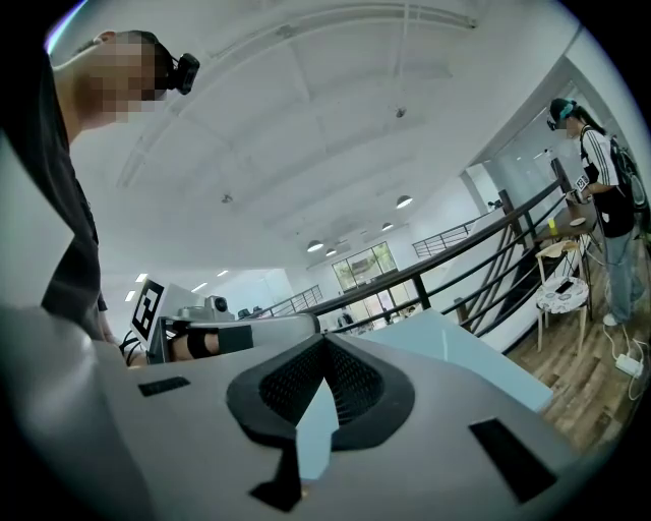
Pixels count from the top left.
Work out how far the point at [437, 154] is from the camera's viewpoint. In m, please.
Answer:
3.015 meters, roughly.
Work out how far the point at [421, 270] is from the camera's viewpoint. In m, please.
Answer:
0.971 meters, roughly.
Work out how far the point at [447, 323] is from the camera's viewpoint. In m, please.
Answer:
0.605 meters, roughly.
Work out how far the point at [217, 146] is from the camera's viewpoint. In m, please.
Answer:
1.822 meters, roughly.
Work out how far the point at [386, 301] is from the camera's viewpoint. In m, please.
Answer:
7.045 meters, roughly.
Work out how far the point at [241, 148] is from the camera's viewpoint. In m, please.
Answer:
2.104 meters, roughly.
